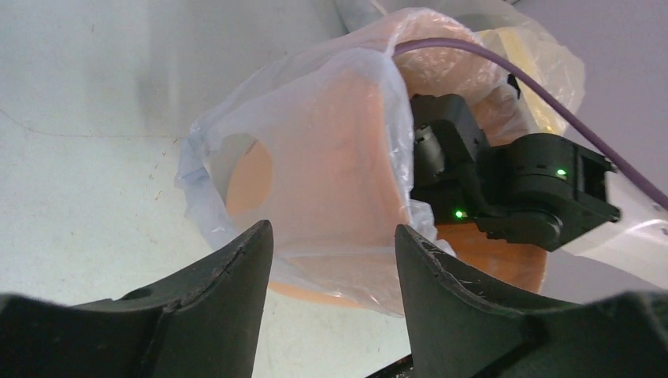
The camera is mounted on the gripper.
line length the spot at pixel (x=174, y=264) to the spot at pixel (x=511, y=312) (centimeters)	33.3
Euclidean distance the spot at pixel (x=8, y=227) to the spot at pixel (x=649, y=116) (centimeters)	95.2
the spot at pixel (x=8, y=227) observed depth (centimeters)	25.5
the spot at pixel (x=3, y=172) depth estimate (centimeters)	26.0
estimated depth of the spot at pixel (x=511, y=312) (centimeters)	5.1
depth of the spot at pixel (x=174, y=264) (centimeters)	32.5
